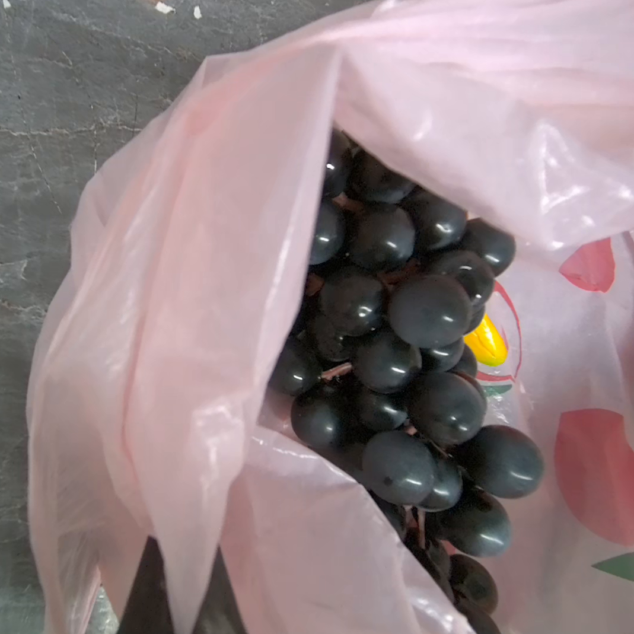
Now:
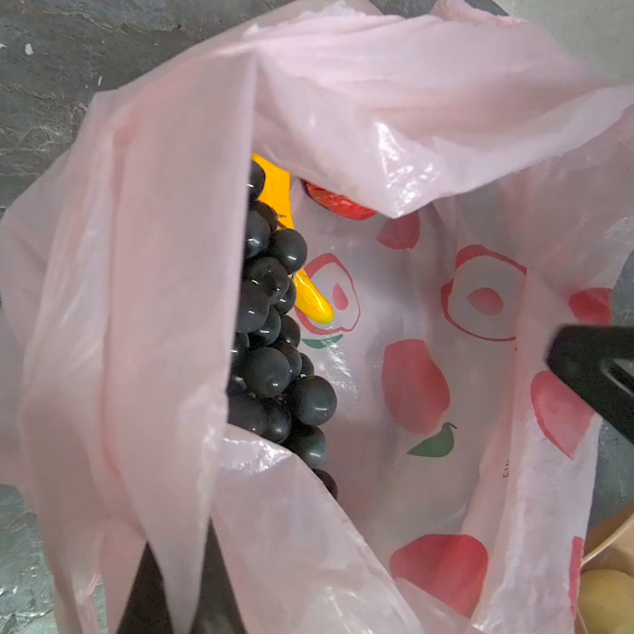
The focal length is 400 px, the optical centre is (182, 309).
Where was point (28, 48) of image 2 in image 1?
[197, 12]
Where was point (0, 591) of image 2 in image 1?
out of view
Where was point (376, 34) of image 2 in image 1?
moved
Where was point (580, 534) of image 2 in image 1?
out of view
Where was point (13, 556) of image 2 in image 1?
hidden
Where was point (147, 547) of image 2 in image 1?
on the gripper
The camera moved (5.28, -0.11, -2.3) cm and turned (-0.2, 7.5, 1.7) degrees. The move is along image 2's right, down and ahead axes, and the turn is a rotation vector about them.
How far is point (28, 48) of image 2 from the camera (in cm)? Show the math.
Same point in image 1: (197, 12)
Lens distortion: small, but non-square pixels can throw off triangulation
Depth ~ 18.5 cm
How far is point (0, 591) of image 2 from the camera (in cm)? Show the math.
Same point in image 1: out of view, so can't triangulate
Depth ~ 14.6 cm
